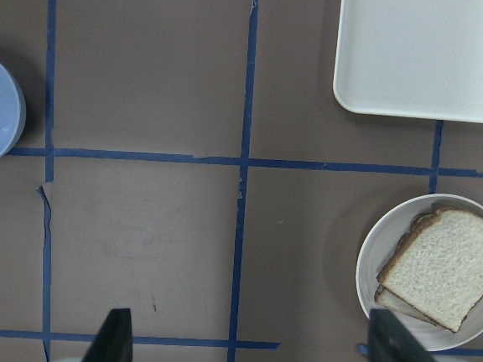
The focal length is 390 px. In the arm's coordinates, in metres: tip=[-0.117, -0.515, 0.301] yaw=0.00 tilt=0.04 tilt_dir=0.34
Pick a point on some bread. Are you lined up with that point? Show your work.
Bread: pixel (433, 271)
Spot straight below the gripper: (219, 198)
Offset right in the picture ~ 0.255 m
Offset up in the picture ~ -0.089 m
Picture right, in the arm's axes = (cos(yaw), sin(yaw)) = (cos(0.00), sin(0.00)) = (1.000, 0.000)
Picture up, in the arm's axes = (-sin(yaw), cos(yaw)) = (0.000, 1.000)
Move = offset right * picture right + offset up * picture up = 0.255 * (1.000, 0.000) + (-0.089) * (0.000, 1.000) = (0.255, -0.089) m
Target = tip + move = (-0.117, -0.515) + (0.255, -0.089) = (0.138, -0.604) m
Distance to move = sqrt(0.255**2 + (-0.089)**2) = 0.270 m
Lined up (within 0.02 m)? 0.270 >= 0.02, so no
